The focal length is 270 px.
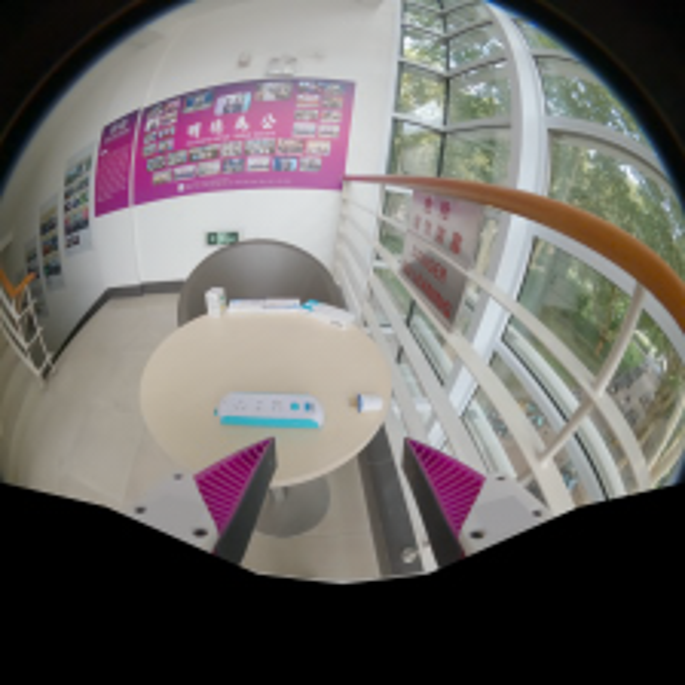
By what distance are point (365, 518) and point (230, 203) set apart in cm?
263.3

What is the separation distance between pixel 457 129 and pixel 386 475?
2830 mm

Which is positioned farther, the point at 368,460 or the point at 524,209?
the point at 368,460

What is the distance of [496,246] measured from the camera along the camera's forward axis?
52.85 inches

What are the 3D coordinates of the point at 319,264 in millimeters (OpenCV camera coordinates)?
(-123, -408, 1377)

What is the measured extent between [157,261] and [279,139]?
5.846ft

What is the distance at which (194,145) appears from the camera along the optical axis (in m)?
1.65

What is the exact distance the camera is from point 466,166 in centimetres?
185.1

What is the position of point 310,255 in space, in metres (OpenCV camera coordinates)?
(-0.175, -0.464, 1.385)

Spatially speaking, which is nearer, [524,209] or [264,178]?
[524,209]

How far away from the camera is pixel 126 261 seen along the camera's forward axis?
2.15 m

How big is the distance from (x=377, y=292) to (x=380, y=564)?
47.92 inches

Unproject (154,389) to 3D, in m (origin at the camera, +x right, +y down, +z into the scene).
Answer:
(-0.408, 0.105, 0.466)

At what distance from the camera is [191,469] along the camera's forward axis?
34.8 cm

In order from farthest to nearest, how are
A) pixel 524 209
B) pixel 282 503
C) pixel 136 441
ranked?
pixel 136 441 > pixel 282 503 > pixel 524 209

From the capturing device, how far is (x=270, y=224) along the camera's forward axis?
2312mm

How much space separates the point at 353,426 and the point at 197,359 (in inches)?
15.50

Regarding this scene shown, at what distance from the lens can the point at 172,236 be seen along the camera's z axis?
217.5 cm

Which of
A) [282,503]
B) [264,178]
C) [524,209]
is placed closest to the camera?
[524,209]

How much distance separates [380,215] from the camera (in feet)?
3.76

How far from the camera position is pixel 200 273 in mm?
1194

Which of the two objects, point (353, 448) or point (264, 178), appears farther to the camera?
point (264, 178)

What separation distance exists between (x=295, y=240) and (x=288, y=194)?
18.27 inches
